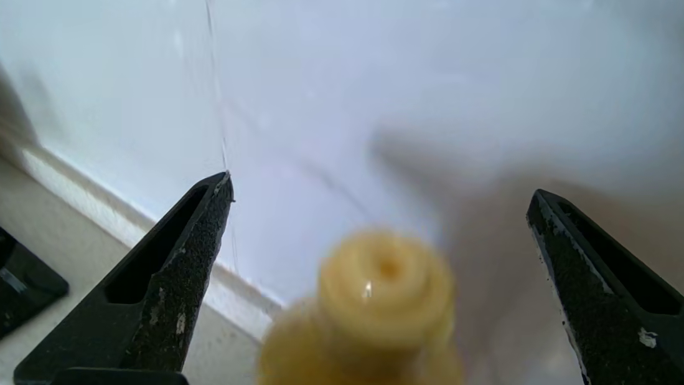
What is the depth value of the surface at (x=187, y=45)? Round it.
21 cm
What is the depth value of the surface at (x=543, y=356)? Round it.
18 cm
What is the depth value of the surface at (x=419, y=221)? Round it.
18 cm
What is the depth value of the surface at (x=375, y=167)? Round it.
18 cm
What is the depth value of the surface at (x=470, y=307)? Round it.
19 cm
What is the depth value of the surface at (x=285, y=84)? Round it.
18 cm
